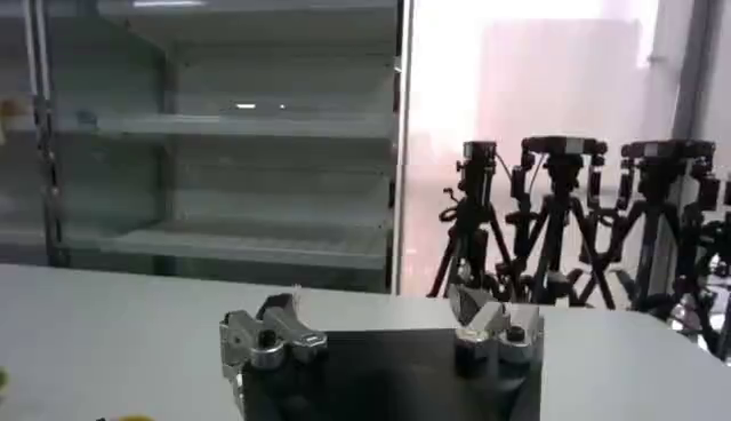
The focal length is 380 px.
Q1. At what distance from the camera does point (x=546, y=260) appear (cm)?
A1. 113.3

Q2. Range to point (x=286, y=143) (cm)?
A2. 141.3

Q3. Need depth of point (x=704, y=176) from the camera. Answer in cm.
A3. 94.3

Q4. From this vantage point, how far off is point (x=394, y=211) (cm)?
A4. 94.2

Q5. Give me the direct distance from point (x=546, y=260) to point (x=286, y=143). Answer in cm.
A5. 97.7

